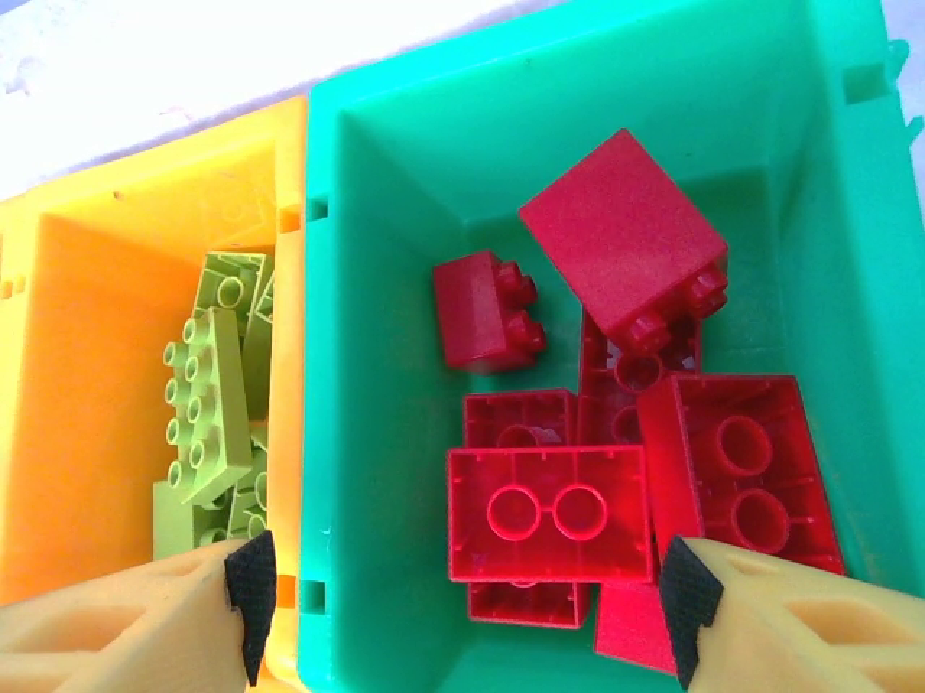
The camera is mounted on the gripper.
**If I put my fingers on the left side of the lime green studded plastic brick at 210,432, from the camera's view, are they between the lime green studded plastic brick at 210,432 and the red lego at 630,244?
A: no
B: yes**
A

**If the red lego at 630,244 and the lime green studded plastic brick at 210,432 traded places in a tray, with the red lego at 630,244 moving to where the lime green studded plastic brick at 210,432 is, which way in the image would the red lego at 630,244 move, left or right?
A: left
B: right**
A

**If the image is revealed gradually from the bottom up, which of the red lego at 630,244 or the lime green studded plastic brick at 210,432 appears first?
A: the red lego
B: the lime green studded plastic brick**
B

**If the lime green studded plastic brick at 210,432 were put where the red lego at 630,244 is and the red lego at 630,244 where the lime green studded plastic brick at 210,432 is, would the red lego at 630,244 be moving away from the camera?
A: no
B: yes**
B

